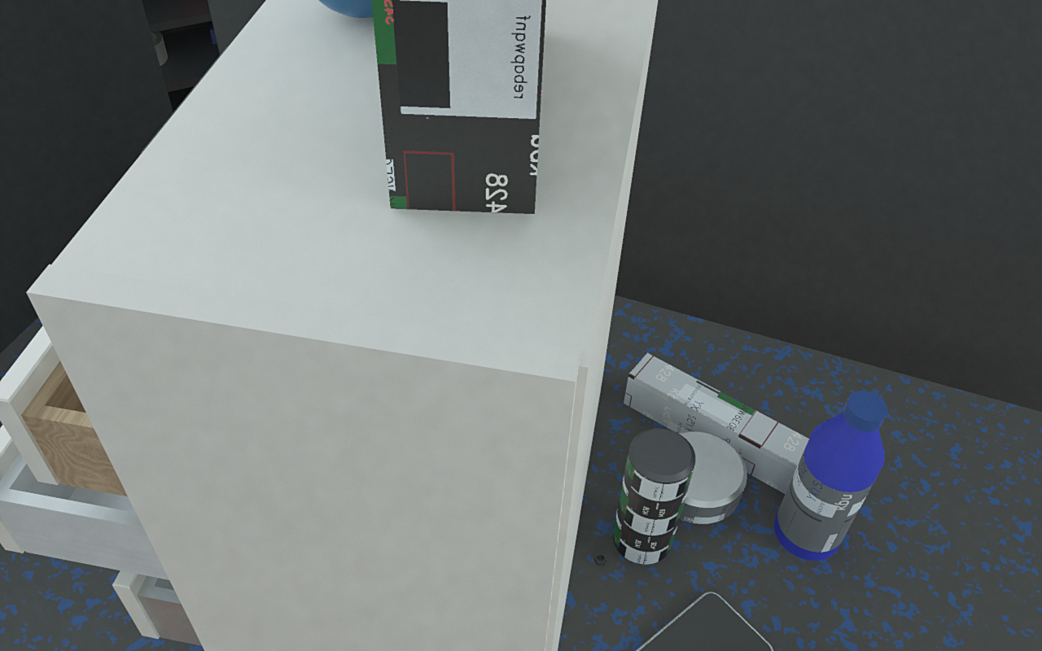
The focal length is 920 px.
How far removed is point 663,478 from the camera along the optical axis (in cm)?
70.9

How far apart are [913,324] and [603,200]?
83.2cm

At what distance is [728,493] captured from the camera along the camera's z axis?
2.682 feet

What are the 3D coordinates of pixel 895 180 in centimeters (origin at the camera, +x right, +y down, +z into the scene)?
(40.1, -15.5, 98.1)

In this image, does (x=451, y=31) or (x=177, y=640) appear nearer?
(x=451, y=31)

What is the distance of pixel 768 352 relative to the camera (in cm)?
98.5

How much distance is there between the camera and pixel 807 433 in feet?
2.990

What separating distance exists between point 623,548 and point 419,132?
20.92 inches

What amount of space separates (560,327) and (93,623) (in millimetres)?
601

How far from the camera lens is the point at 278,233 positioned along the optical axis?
0.373 metres

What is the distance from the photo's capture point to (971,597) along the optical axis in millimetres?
793

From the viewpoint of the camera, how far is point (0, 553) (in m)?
0.792

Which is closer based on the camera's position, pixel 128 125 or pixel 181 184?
pixel 181 184

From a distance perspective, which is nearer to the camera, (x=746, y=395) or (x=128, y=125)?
(x=746, y=395)

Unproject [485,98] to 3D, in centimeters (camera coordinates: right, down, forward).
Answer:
(-1.3, -8.6, 34.5)

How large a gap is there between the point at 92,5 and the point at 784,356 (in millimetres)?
808

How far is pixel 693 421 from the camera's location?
87.9 centimetres

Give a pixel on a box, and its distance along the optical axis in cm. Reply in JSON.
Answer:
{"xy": [715, 417], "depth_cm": 86.2}
